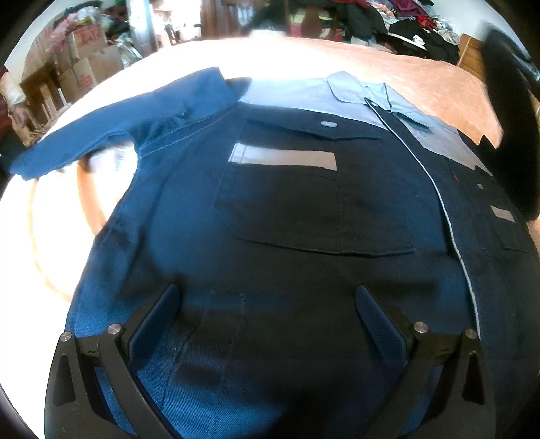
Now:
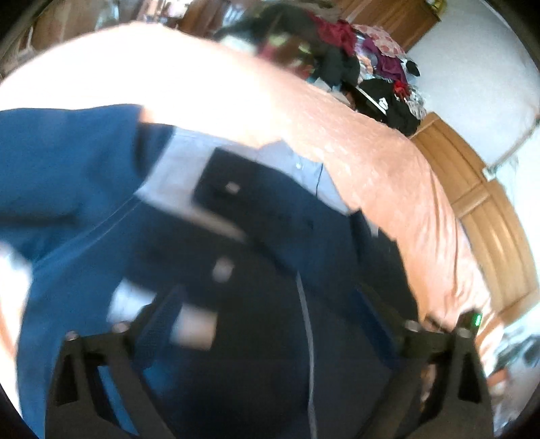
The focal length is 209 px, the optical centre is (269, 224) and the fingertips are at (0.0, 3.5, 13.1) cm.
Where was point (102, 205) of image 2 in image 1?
[208, 107]
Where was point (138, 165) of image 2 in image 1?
[232, 91]
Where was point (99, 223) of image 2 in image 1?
[208, 116]
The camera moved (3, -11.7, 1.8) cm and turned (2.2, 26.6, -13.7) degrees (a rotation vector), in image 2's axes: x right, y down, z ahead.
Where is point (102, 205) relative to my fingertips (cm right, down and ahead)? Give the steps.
In image 1: (208, 107)
Lens distortion: too large to triangulate
Depth by eye ≈ 14.4 cm
Right of the camera ≈ -15.1 cm
Down from the camera ≈ -1.7 cm
From the fingertips = (right, down, depth) - fingertips = (-15.1, -1.7, 14.4) - (0.0, 3.5, 13.1) = (-15.1, -5.2, 1.3) cm
Between the fingers? no
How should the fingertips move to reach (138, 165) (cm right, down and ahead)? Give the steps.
In image 1: (232, 91)
Lens distortion: too large to triangulate
Depth by eye ≈ 18.6 cm
Right of the camera ≈ -14.1 cm
Down from the camera ≈ -6.4 cm
From the fingertips = (right, down, depth) - fingertips = (-14.1, -6.4, 18.6) - (0.0, 3.5, 13.1) = (-14.1, -9.9, 5.5) cm
Between the fingers? no
